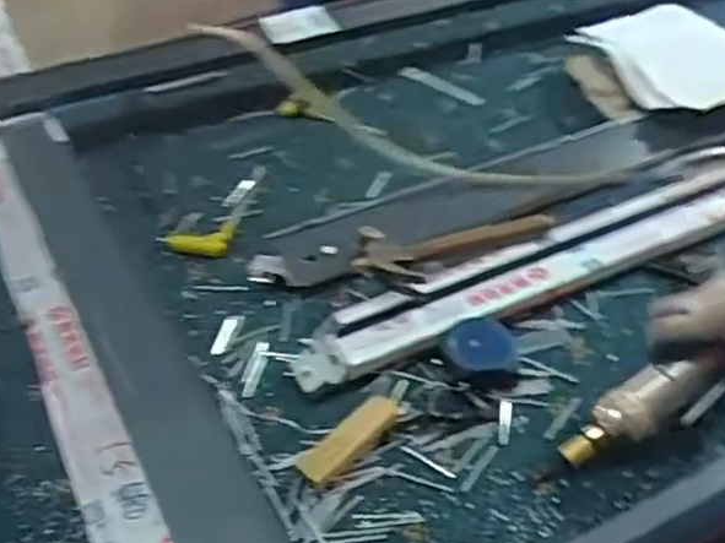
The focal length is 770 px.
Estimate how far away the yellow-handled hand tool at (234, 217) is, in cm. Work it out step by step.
Opposite edges: (165, 246), (265, 171)
Real size across the view ≈ 13.8 cm
Size in the image = sqrt((265 - 165)^2 + (246 - 171)^2) = 125 px
Distance from the camera = focal length * real size / size in the image = 770 * 13.8 / 125 = 85.0 cm
